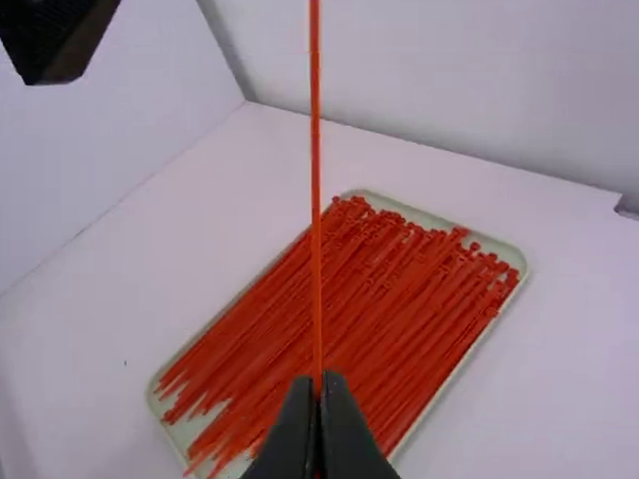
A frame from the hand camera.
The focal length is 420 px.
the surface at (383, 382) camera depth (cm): 38.6
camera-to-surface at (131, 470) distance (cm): 41.0
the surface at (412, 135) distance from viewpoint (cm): 64.8
